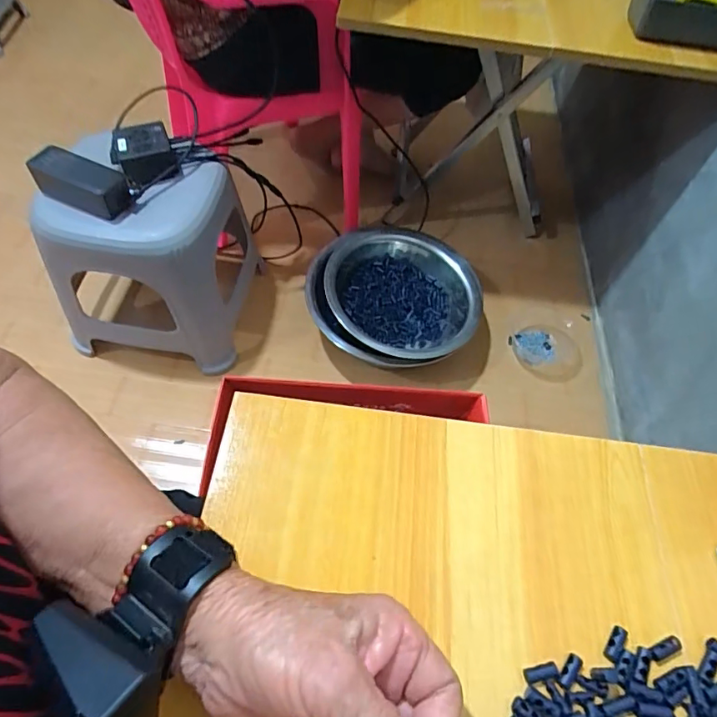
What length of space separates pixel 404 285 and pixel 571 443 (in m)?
0.686

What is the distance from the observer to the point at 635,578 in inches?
12.39

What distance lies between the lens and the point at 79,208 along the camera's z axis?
72.4cm

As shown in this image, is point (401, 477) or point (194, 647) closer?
point (194, 647)

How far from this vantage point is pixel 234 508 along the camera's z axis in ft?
1.056

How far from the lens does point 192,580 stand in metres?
0.230

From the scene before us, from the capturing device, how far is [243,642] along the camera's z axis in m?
0.213

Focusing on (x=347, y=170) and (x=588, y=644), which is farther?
(x=347, y=170)

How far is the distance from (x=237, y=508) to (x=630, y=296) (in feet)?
3.058

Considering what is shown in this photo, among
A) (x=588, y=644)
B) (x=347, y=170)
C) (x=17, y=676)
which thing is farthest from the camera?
(x=347, y=170)

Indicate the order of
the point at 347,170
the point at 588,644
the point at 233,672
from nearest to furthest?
the point at 233,672
the point at 588,644
the point at 347,170

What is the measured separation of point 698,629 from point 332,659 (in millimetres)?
239

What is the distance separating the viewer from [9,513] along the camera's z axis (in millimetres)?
255

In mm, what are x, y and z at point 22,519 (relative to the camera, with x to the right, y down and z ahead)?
(-173, 83, 256)

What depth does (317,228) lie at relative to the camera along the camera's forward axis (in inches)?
46.15

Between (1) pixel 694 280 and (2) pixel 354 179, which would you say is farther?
(2) pixel 354 179

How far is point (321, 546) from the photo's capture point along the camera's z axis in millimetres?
311

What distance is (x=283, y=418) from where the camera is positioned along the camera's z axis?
358 mm

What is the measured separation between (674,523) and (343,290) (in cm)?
72.3

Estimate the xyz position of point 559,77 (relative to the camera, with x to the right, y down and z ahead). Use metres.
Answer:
(0.590, -0.825, 1.464)

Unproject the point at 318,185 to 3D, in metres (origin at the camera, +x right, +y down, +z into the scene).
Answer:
(-0.100, -0.428, 1.231)

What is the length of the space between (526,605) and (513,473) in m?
0.083

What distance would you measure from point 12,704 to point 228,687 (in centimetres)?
11.0
